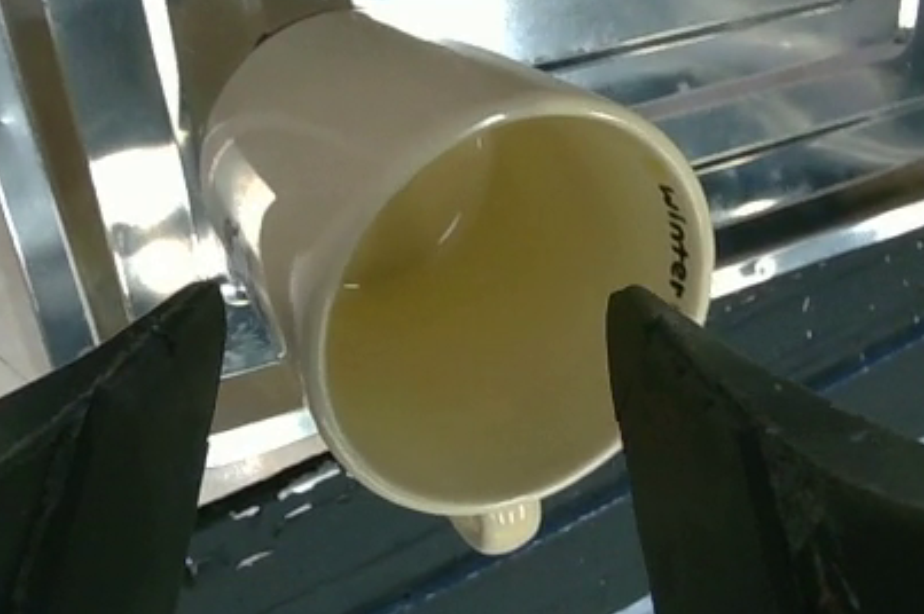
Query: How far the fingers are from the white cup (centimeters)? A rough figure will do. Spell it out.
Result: Nine centimetres
